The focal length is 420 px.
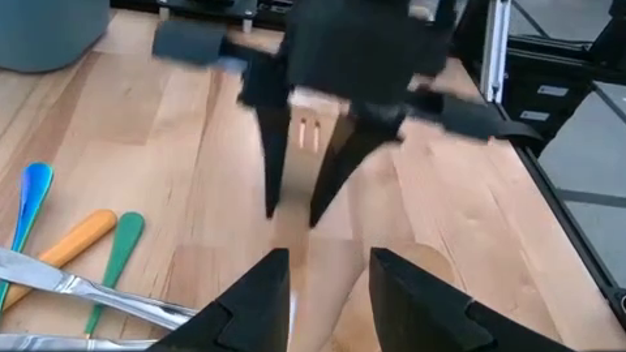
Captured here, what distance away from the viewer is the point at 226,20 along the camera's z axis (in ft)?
1.836

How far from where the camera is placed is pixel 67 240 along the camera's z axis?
0.890ft

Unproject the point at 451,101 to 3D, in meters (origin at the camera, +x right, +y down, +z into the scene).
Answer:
(0.071, -0.039, 0.224)

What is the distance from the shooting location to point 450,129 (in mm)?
227

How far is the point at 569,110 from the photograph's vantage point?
691 millimetres

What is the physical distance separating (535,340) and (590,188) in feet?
7.568

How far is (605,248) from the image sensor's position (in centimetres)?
170.7

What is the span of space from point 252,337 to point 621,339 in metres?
0.359

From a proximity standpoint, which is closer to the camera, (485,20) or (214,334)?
(214,334)

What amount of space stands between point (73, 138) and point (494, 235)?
0.372 meters

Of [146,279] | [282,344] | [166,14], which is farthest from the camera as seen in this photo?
[166,14]

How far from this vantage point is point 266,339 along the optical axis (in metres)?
0.066

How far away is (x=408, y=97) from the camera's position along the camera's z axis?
22.0 centimetres

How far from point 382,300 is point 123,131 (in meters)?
0.343

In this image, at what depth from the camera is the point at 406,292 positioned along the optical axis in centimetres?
8.0

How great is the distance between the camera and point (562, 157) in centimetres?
216.1

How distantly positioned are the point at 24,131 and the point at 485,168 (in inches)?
17.09

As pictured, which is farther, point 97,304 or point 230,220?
point 230,220

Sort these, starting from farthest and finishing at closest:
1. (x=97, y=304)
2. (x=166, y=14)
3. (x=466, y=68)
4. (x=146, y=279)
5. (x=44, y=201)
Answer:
(x=466, y=68)
(x=166, y=14)
(x=44, y=201)
(x=146, y=279)
(x=97, y=304)

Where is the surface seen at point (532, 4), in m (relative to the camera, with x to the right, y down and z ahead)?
(1.927, -1.504, 3.858)

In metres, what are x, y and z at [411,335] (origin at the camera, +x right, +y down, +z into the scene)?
(0.018, 0.030, 0.078)

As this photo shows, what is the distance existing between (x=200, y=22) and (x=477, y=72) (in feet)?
1.246

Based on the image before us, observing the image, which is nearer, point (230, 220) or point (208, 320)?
point (208, 320)
